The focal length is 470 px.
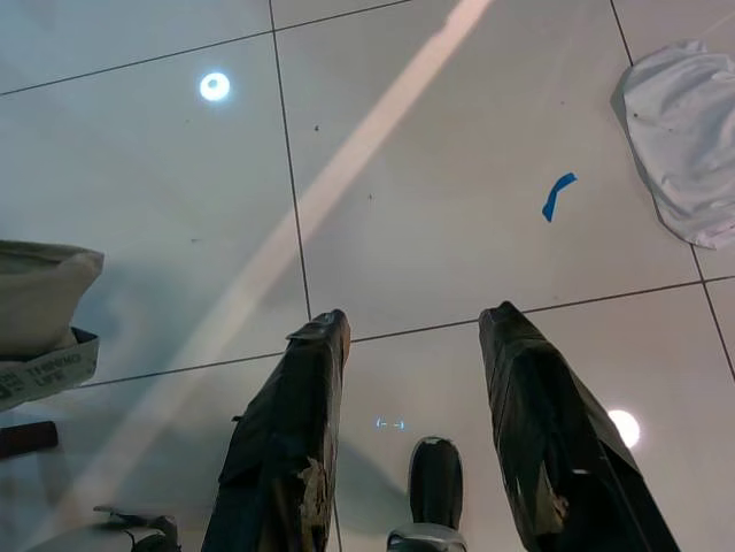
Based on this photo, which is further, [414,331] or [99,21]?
[99,21]

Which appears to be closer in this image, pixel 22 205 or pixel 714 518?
pixel 714 518

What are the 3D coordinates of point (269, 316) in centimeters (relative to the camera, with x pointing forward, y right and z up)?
(73.5, -15.8, -6.5)

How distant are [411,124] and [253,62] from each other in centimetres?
30.5

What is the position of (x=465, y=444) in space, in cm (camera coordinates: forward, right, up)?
(66.0, 13.4, -23.7)

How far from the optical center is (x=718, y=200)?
66.4cm

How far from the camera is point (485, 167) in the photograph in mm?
736

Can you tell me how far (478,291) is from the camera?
0.696 m

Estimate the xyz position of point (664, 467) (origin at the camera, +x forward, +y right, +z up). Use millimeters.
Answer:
(632, 395, -257)

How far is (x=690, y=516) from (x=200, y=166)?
2.906 feet

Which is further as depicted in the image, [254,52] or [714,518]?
[254,52]

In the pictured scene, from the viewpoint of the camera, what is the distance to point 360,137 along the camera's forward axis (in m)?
0.768

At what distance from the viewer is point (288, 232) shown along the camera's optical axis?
75.2cm

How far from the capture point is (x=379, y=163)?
75.6 centimetres

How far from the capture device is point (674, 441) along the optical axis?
63.7 centimetres

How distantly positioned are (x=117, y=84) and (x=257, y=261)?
0.435 meters

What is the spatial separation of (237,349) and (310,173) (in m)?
0.305

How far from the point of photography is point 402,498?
65.8 centimetres

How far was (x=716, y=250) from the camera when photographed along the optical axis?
0.678 m

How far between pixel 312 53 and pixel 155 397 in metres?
0.632

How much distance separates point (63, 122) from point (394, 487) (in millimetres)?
843
